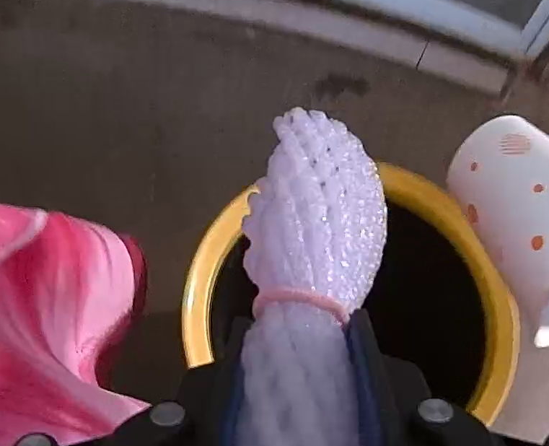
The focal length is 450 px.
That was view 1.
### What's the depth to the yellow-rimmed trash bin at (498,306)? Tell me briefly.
337 mm or so.

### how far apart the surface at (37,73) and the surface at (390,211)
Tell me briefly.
They're about 714 mm apart.

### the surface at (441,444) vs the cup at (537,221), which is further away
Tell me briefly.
I think the cup at (537,221).

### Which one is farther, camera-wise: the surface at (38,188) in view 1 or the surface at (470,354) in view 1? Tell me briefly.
The surface at (38,188) in view 1 is deeper.

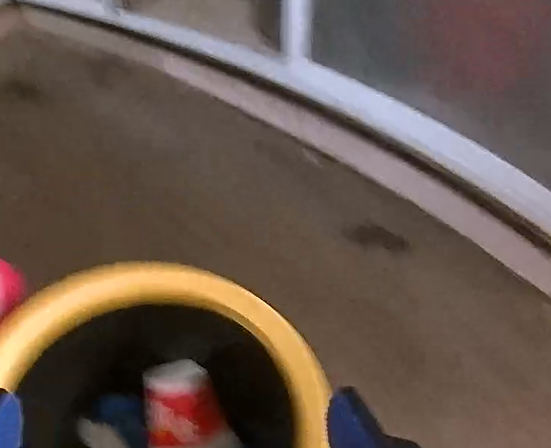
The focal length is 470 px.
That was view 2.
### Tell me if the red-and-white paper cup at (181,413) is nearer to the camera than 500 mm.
Yep.

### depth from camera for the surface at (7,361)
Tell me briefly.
306 mm.

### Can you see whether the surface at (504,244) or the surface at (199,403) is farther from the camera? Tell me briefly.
The surface at (504,244) is deeper.

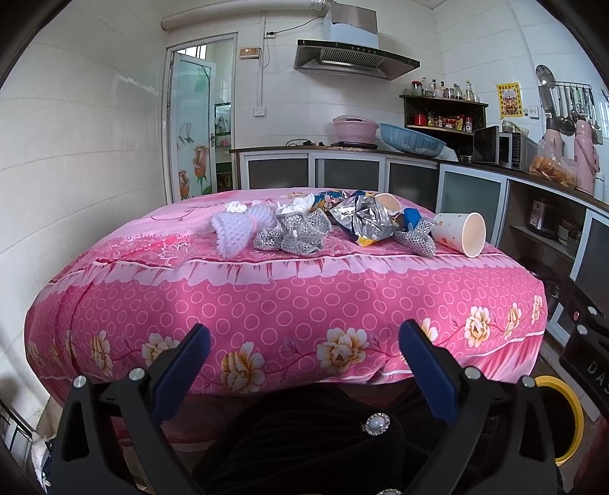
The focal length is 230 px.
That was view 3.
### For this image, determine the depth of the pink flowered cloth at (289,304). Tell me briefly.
The pink flowered cloth at (289,304) sits about 213 mm away.

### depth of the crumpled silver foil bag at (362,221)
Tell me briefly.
I'd say 333 mm.

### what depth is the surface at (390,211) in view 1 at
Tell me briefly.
The surface at (390,211) in view 1 sits about 412 mm away.

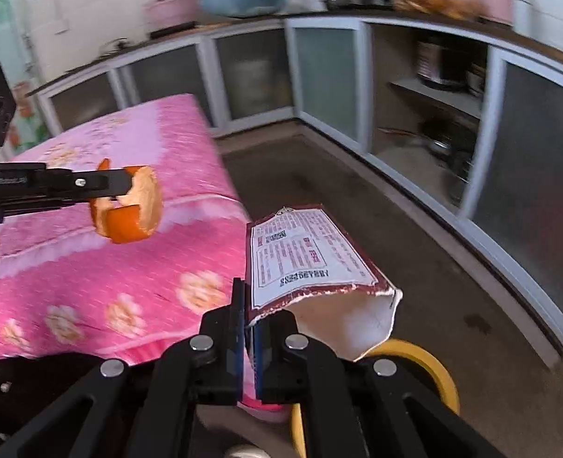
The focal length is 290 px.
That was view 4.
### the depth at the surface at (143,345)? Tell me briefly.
Approximately 281 mm.

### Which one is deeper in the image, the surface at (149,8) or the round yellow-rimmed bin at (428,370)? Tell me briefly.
The surface at (149,8) is further.

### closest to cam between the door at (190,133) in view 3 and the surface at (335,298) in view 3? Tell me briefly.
The surface at (335,298) in view 3 is in front.

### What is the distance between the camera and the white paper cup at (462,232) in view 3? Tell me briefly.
Its depth is about 289 mm.

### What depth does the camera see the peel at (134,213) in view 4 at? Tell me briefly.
I'd say 162 mm.

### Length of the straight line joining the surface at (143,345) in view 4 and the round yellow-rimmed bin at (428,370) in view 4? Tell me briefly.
Around 440 mm, point to point.

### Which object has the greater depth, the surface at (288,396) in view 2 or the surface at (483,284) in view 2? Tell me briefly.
It's the surface at (483,284) in view 2.

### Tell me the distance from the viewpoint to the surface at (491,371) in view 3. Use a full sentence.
The camera is 239 mm from the surface at (491,371) in view 3.

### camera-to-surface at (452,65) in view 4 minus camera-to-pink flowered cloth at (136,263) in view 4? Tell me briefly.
Close to 550 mm.

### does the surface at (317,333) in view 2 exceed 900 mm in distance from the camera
Nope.

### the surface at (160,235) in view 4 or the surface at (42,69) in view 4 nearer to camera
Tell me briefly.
The surface at (160,235) in view 4 is nearer.

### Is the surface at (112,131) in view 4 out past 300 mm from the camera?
Yep.

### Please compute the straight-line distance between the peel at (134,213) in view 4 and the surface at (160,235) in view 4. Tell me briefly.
Roughly 145 mm in a straight line.

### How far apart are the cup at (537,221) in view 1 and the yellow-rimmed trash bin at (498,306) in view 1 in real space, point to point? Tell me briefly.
Just about 227 mm.

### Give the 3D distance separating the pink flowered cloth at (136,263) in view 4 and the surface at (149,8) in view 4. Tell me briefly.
About 1668 mm, straight-line.

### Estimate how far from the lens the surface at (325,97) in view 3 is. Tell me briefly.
It's roughly 1621 mm from the lens.

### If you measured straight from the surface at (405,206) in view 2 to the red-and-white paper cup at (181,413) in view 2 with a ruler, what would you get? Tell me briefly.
559 mm or so.

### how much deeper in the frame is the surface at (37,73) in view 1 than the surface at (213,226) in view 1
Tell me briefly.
Approximately 400 mm.

